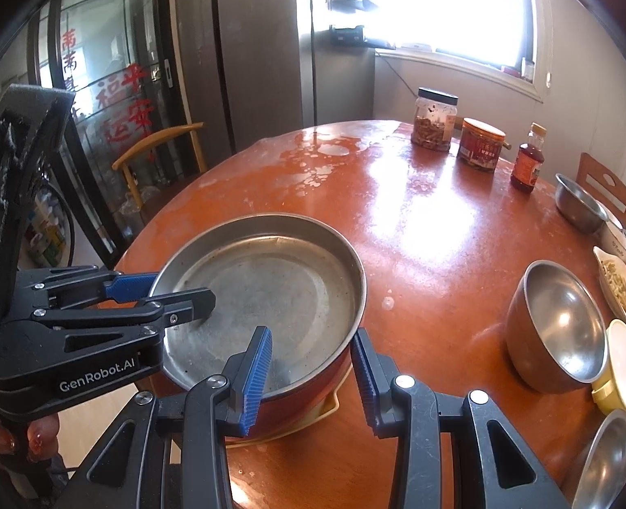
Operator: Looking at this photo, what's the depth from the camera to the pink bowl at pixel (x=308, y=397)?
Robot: 11.3 cm
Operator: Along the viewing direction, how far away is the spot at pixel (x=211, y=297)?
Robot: 14.7 cm
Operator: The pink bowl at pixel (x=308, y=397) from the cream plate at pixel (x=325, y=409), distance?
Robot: 2.1 cm
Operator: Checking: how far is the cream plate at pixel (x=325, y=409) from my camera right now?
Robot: 12.3 cm
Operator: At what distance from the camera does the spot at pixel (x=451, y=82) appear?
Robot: 91.7 cm
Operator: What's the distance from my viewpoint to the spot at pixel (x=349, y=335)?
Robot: 11.1 cm
